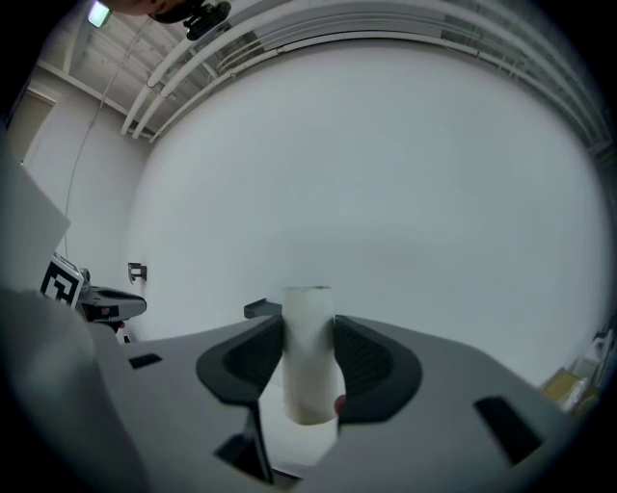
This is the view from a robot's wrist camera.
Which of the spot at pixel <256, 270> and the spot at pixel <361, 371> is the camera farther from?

spot at pixel <256, 270>

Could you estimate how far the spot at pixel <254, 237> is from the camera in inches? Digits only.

15.0

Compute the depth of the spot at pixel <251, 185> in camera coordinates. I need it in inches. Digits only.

16.1

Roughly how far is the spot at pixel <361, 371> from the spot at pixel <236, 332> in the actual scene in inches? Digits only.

3.1

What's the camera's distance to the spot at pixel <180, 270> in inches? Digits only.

18.7

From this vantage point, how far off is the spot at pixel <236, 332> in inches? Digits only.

2.9

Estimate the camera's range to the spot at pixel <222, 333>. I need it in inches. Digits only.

2.7

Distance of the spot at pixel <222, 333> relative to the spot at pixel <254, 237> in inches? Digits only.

13.1

